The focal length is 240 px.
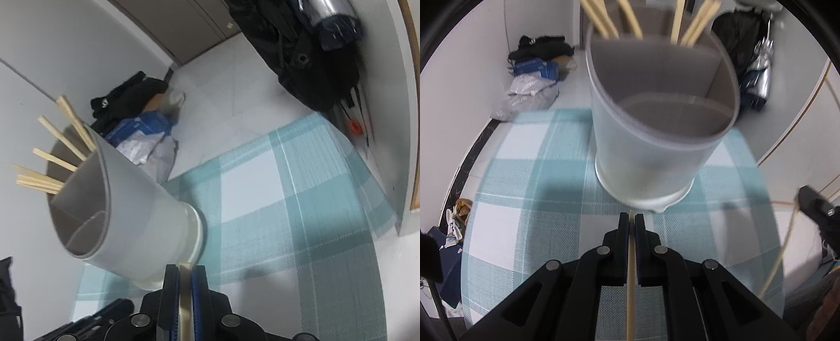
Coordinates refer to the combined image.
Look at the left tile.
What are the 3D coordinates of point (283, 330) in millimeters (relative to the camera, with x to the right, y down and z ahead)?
(59, 117, 147)

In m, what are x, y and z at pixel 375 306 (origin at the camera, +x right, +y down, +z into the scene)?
(0.118, 0.085, 0.118)

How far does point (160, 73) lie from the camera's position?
2.30 metres

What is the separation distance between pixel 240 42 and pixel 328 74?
1.83 meters

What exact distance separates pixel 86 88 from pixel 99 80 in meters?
0.17

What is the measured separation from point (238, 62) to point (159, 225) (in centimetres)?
167.5

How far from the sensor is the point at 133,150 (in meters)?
1.29

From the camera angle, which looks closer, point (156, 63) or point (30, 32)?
point (30, 32)

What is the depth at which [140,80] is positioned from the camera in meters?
1.50

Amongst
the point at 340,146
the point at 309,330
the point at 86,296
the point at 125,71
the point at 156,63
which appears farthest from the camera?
the point at 156,63

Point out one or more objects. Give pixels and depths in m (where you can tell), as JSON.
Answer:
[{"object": "holder", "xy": [136, 212], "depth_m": 0.196}, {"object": "silver umbrella", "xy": [309, 1]}]

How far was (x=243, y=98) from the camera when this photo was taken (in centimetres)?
127.4

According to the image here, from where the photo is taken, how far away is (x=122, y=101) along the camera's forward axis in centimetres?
125.8

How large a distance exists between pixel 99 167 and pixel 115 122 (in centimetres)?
116.9

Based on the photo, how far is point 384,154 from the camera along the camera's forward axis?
458 mm

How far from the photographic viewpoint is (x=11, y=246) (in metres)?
0.74

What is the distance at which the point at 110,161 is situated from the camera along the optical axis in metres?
0.19

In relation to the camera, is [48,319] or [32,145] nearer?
[48,319]
